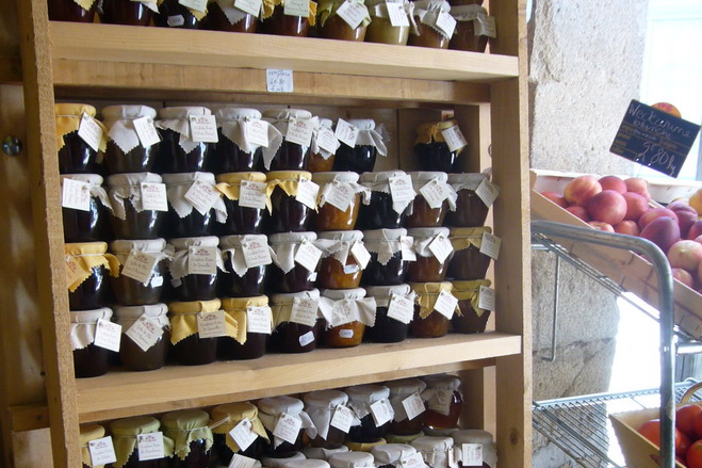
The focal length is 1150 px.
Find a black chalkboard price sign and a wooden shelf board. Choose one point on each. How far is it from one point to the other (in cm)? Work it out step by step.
Black chalkboard price sign: pixel (654, 139), depth ~ 244.8 cm
Wooden shelf board: pixel (279, 375), depth ~ 182.0 cm
Difference in the image plane ~ 92.6 cm
Depth difference = 244.8 - 182.0 = 62.8 cm
Distance = sqrt(difference in the image plane**2 + depth difference**2) = sqrt(92.6**2 + 62.8**2) = 111.9 cm
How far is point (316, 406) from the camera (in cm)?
200.7
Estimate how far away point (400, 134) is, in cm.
219.5
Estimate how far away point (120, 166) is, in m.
1.767
